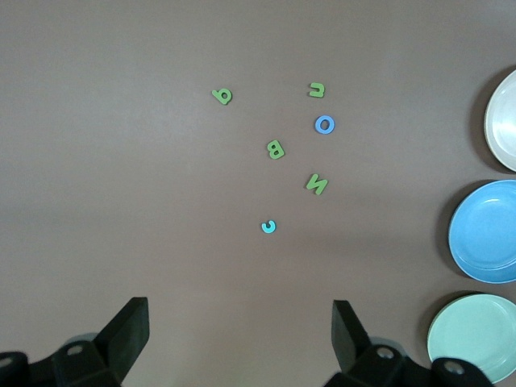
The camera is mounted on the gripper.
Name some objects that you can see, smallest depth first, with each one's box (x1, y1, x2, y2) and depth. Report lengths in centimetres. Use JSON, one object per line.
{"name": "green letter", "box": [310, 82, 325, 98], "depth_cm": 55.5}
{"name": "green letter", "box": [212, 89, 232, 105], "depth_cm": 56.1}
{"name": "blue letter", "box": [315, 115, 335, 135], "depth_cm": 56.6}
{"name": "green letter", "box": [267, 139, 285, 160], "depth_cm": 57.2}
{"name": "green letter", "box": [306, 174, 328, 195], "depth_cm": 58.5}
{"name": "blue plate", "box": [448, 180, 516, 284], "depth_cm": 59.5}
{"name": "blue letter", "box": [261, 220, 276, 234], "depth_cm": 59.5}
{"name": "mint green plate", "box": [427, 294, 516, 383], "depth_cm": 62.6}

